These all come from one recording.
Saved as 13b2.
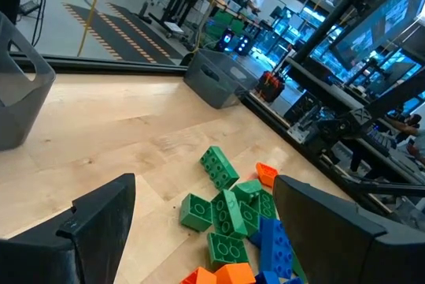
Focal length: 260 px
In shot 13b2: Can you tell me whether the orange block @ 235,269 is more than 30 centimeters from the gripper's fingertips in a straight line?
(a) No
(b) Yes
a
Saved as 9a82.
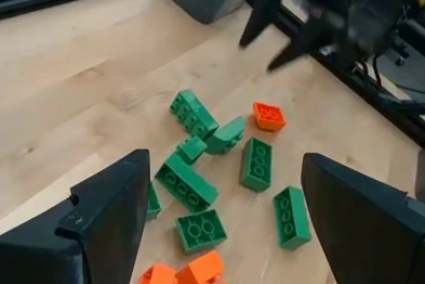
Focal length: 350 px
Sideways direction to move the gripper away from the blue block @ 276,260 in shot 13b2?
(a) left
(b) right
a
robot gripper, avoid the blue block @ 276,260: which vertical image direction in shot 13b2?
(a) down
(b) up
b
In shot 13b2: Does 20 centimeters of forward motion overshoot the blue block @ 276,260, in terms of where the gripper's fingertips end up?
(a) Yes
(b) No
a
